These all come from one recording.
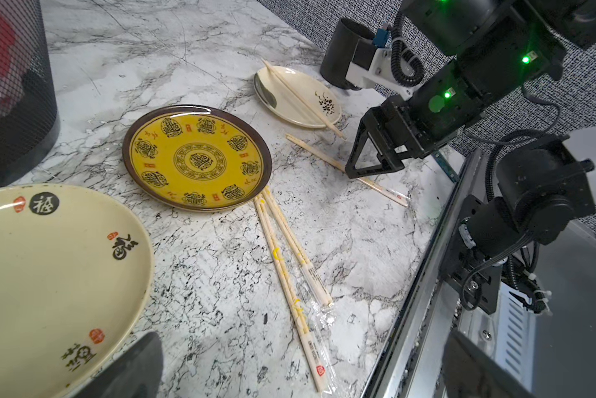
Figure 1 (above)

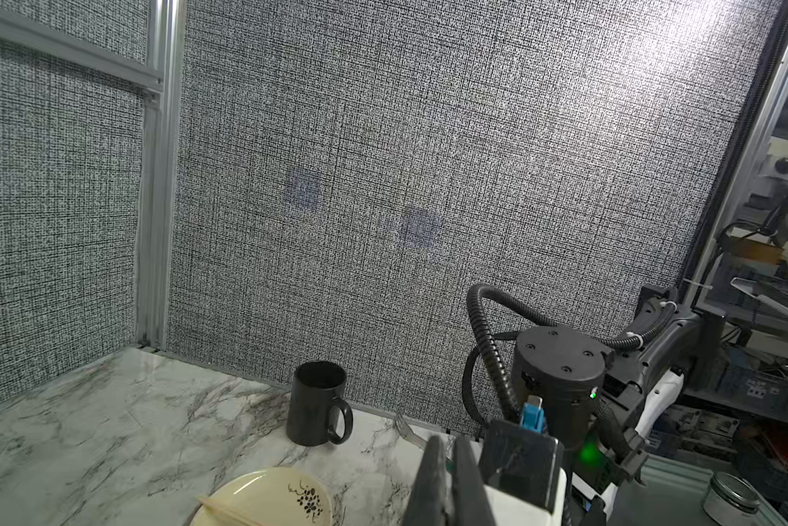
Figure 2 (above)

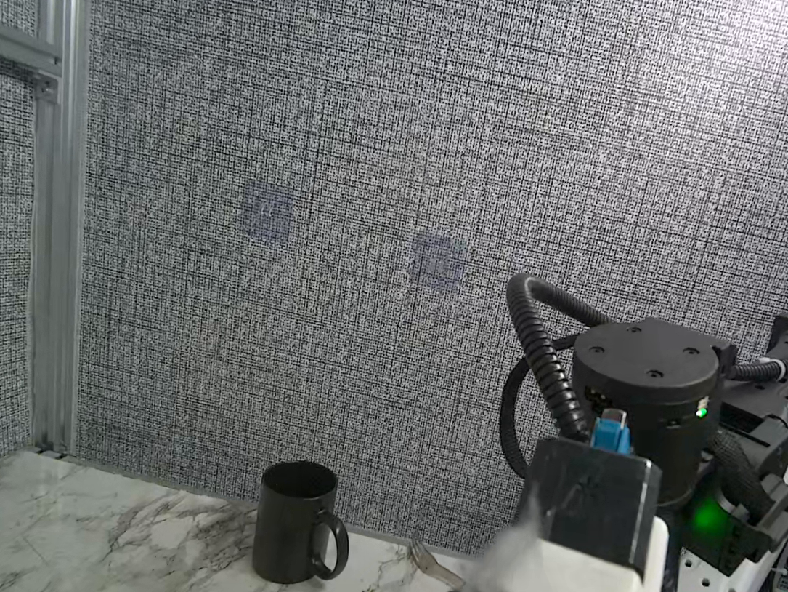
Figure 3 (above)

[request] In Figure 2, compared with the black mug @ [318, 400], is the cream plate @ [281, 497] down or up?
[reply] down
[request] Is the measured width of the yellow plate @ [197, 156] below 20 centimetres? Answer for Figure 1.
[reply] yes
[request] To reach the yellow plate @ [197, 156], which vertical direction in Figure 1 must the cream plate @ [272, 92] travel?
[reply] down
